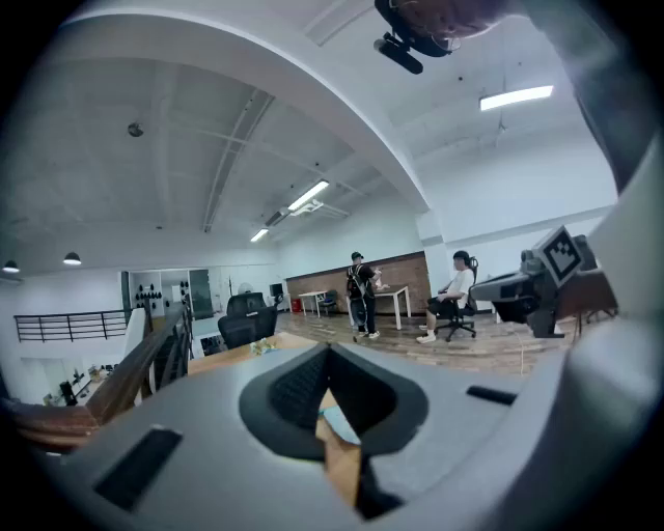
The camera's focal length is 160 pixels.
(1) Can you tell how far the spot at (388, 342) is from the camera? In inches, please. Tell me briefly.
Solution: Looking through the camera, the spot at (388, 342) is about 87.7 in away.
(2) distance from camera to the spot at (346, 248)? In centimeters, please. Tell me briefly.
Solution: Relative to the camera, the spot at (346, 248) sits at a depth of 420.4 cm.
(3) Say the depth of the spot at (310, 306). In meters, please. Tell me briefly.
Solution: The range from the camera to the spot at (310, 306) is 5.275 m.
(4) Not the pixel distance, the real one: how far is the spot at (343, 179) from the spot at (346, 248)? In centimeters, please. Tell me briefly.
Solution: Between the spot at (343, 179) and the spot at (346, 248), the distance is 175.4 cm.
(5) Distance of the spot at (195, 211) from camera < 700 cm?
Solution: yes
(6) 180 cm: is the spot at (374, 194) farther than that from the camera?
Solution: yes
